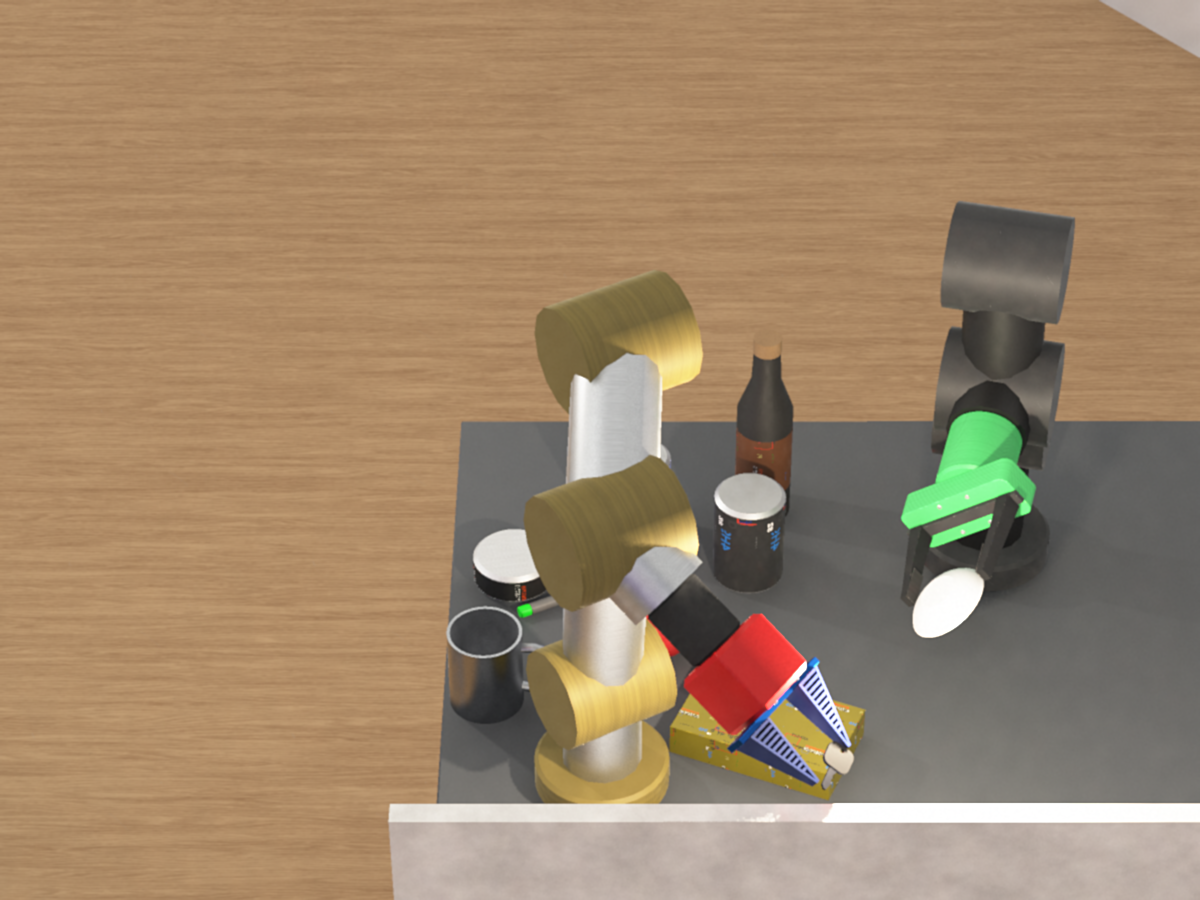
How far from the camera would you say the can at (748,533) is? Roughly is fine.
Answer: About 3.2 meters.
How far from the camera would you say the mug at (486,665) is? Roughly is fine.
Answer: About 3.0 meters.
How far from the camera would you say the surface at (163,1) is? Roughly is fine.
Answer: About 5.9 meters.
